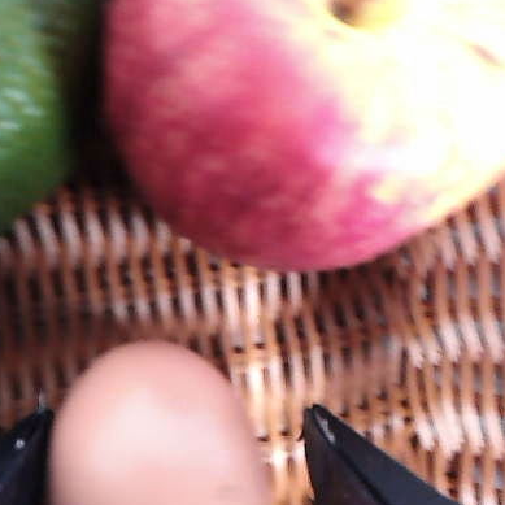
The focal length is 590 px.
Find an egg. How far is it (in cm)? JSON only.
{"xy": [159, 473], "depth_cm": 10.1}
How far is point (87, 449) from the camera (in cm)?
10.3
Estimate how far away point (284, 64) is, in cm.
7.2
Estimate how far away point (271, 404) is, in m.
0.144
